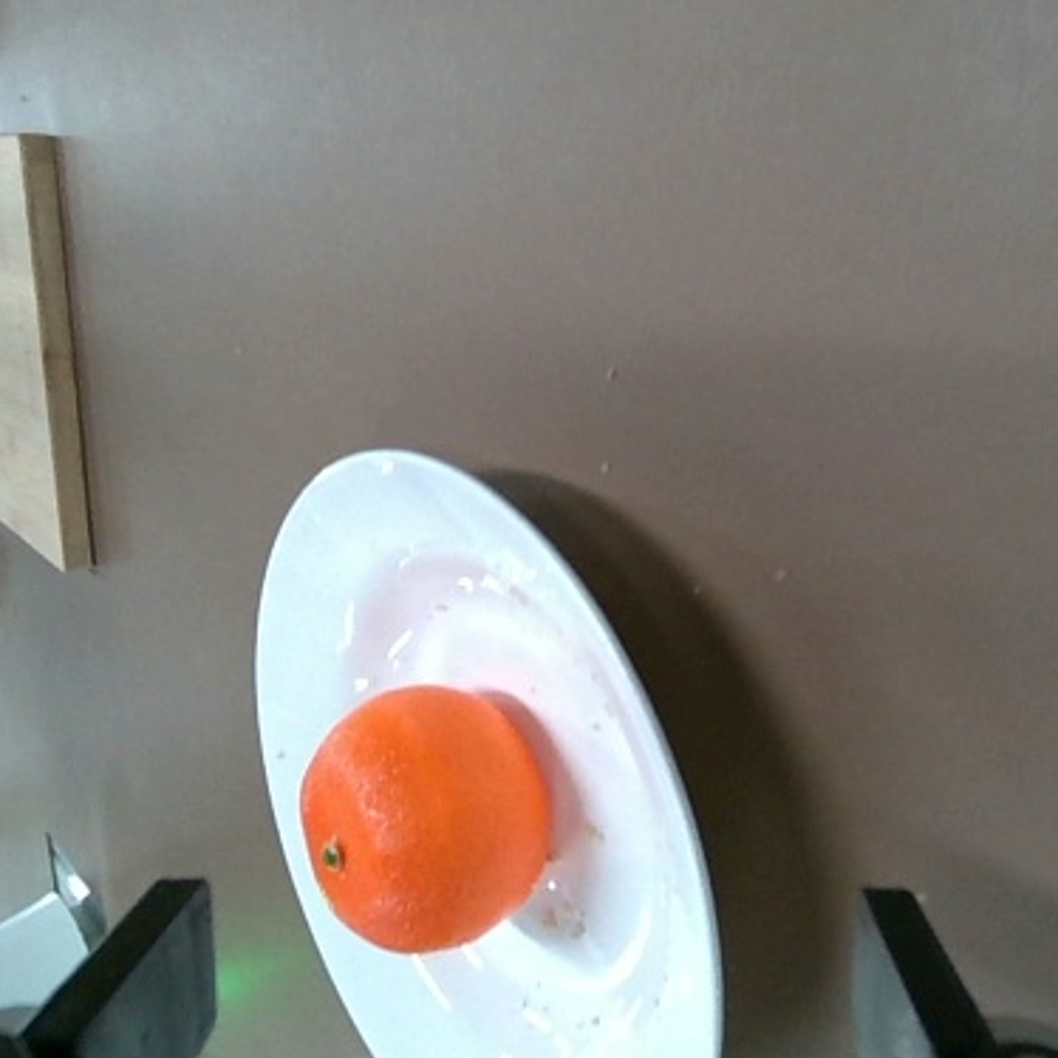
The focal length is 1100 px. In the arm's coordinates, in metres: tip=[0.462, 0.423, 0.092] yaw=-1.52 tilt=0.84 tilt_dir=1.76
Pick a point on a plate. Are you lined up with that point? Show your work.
Plate: at (555, 1045)
Going straight down, the gripper lands at: (915, 724)
Gap right in the image ≈ -0.102 m
Gap up in the image ≈ -0.128 m
Image right, in the arm's axes = (cos(yaw), sin(yaw)) = (cos(-1.52), sin(-1.52)) = (0.051, -0.999)
Image up, in the arm's axes = (-sin(yaw), cos(yaw)) = (0.999, 0.051)
Move = gap right × image right + gap up × image up = -0.102 × (0.051, -0.999) + (-0.128) × (0.999, 0.051) = (-0.133, 0.095) m
Goal = tip + move = (0.462, 0.423) + (-0.133, 0.095) = (0.329, 0.518) m
Distance to move = √((-0.133)² + 0.095²) = 0.163 m
Lined up (within 0.02 m)? 0.163 ≥ 0.02, so no
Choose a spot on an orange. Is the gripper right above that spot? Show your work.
Orange: at (422, 790)
Going straight down, the gripper lands at: (915, 724)
Gap right in the image ≈ -0.111 m
Gap up in the image ≈ -0.037 m
Image right, in the arm's axes = (cos(yaw), sin(yaw)) = (cos(-1.52), sin(-1.52)) = (0.051, -0.999)
Image up, in the arm's axes = (-sin(yaw), cos(yaw)) = (0.999, 0.051)
Move = gap right × image right + gap up × image up = -0.111 × (0.051, -0.999) + (-0.037) × (0.999, 0.051) = (-0.043, 0.109) m
Goal = tip + move = (0.462, 0.423) + (-0.043, 0.109) = (0.419, 0.532) m
Distance to move = √((-0.043)² + 0.109²) = 0.117 m
Lined up (within 0.02 m)? 0.117 ≥ 0.02, so no
